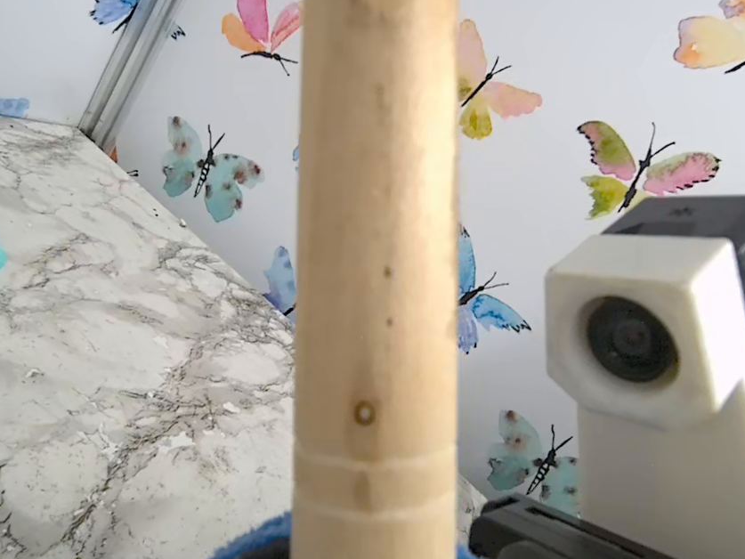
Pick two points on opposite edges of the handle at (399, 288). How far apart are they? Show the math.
Real span ≈ 1.8 cm
Endpoints: (301, 288), (457, 288)
Apparent span = 457 - 301 = 156 px
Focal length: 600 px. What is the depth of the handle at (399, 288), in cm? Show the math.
Depth = focal length * real span / apparent span = 600 * 1.8 / 156 = 6.9 cm
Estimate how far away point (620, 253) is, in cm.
10.7
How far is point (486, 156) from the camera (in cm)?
66.4
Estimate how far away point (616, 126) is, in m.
0.618
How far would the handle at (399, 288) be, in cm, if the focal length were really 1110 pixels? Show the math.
Depth = focal length * real span / apparent span = 1110 * 1.8 / 156 = 12.8 cm
